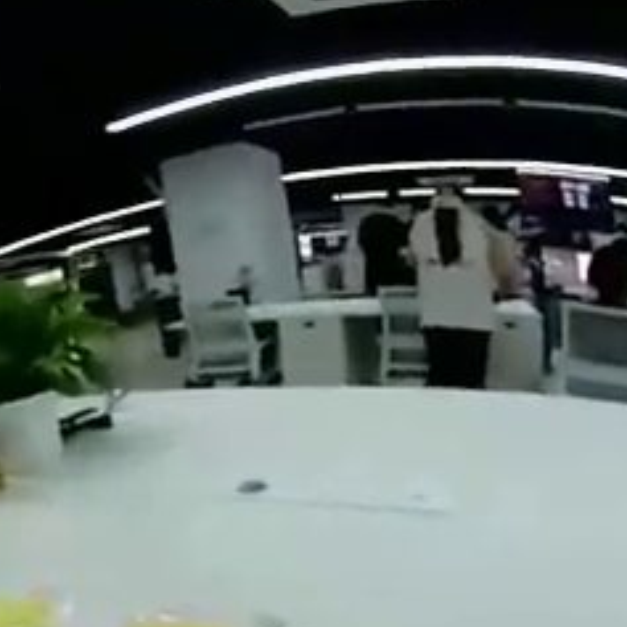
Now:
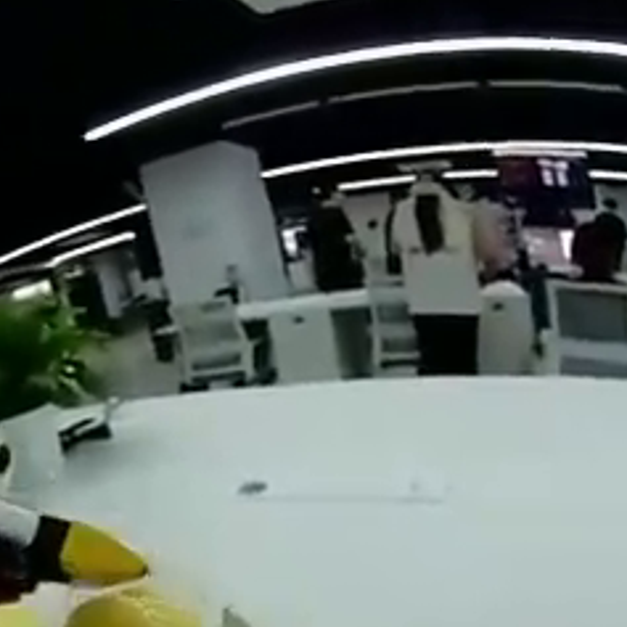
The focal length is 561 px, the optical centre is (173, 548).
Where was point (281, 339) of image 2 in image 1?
[290, 342]
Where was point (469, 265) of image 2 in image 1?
[484, 281]
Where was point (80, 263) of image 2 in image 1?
[95, 254]
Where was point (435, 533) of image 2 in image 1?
[441, 544]
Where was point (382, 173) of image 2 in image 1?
[402, 184]
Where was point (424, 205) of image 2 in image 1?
[444, 218]
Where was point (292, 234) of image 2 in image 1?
[308, 239]
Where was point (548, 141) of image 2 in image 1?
[572, 164]
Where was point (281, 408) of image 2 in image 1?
[286, 410]
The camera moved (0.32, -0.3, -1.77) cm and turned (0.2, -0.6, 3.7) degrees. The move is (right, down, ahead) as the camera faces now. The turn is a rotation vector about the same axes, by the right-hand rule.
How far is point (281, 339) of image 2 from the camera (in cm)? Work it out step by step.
In image 1: (290, 342)
Lens distortion: too large to triangulate
Estimated depth ~ 307.7 cm
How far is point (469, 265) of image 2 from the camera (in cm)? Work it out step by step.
In image 1: (484, 281)
Lens distortion: too large to triangulate
Estimated depth ~ 212.9 cm
